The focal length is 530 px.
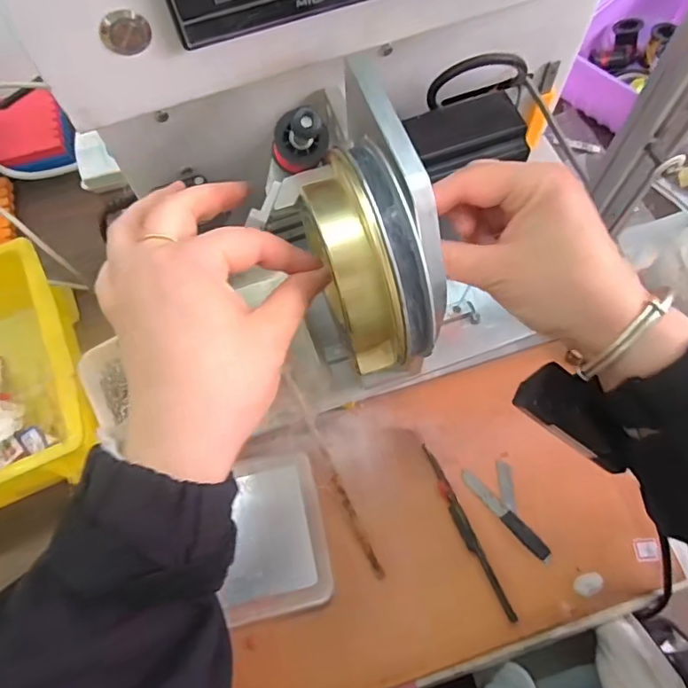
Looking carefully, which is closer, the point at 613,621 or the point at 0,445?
the point at 613,621

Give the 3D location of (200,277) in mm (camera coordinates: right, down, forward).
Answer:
(-60, -28, 222)

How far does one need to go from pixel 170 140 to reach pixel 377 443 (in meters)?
0.259

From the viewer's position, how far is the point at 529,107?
0.433 metres

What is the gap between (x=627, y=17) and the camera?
51.7cm

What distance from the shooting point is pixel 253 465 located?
15.94 inches

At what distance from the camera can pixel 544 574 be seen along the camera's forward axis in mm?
367

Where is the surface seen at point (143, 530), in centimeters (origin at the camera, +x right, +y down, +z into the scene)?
(-7.6, 7.1, 20.2)

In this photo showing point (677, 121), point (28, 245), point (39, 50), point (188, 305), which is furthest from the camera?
point (28, 245)

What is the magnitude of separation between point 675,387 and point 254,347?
195 mm

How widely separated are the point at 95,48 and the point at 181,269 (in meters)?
0.117

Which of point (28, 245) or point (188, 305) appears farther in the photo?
point (28, 245)

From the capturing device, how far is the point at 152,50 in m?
0.253

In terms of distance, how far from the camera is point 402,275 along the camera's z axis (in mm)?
248

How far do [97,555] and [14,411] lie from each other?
0.266 meters

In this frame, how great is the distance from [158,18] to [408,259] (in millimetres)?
157

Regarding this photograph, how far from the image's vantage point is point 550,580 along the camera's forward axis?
14.39 inches

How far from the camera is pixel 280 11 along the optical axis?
0.839ft

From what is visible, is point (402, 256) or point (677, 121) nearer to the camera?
point (402, 256)

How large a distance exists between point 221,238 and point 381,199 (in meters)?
0.075

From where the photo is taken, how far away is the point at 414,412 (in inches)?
16.42

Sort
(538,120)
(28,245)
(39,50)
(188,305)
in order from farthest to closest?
(538,120) > (28,245) > (39,50) > (188,305)

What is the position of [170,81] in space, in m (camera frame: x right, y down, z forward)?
(-0.086, -0.131, 0.266)
